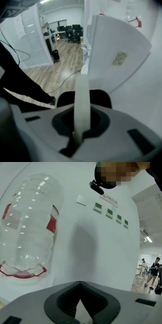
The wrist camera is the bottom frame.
Input: Between pixel [48, 225] and the inverted bottle at [28, 225], what's the distance? In centimetres, please. Answer in a sentence.
Output: The actual distance between pixel [48, 225] and the inverted bottle at [28, 225] is close to 6.7 cm.
Input: closer one? pixel [65, 206] / the inverted bottle at [28, 225]
Answer in a sentence.
Output: Comparing how far pixel [65, 206] and the inverted bottle at [28, 225] are from the camera, the nearer is the inverted bottle at [28, 225].
Input: Pixel [71, 215] — depth? In centimetres, please. Answer in a sentence.
Output: Pixel [71, 215] is at a depth of 45.9 cm.
Input: Please verify whether the lens is less than 38 cm from pixel [44, 270].
Output: yep
Input: Tell me which of pixel [78, 279] and pixel [51, 205] is more distant from the lens. Answer in a sentence.
Output: When pixel [78, 279] and pixel [51, 205] are compared by camera distance, the farther is pixel [78, 279].
Input: Please tell me the depth of pixel [48, 225] as seen from the camera. In centimetres, please. Answer in a sentence.
Output: The camera sees pixel [48, 225] at a depth of 20.6 cm.
Input: Estimate the distance from the camera to pixel [37, 244]. In centimetres, please. Answer in a sentence.
Output: Pixel [37, 244] is at a depth of 19.4 cm.
